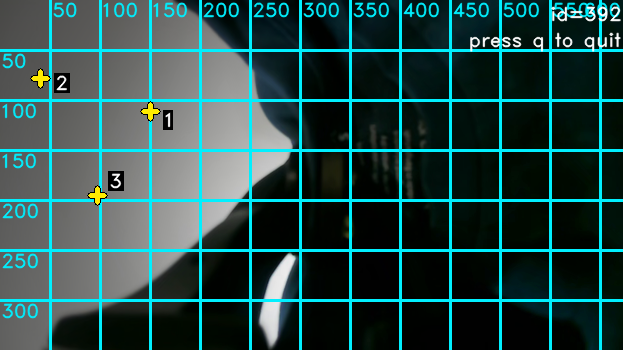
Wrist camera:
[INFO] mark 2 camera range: 139mm.
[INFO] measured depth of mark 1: 132mm.
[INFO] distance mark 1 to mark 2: 69mm.
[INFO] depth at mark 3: 146mm.
